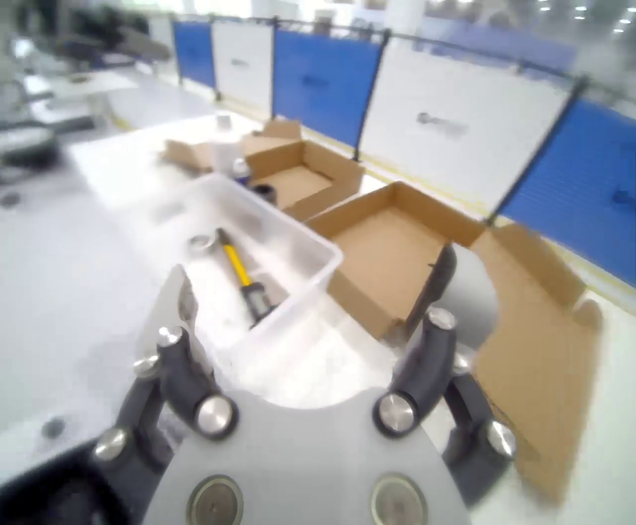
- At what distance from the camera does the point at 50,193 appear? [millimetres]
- 1669 millimetres
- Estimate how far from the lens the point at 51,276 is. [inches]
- 46.7 inches
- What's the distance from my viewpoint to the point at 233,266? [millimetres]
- 404 millimetres
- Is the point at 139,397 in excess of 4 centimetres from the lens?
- Yes
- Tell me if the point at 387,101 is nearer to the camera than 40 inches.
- No
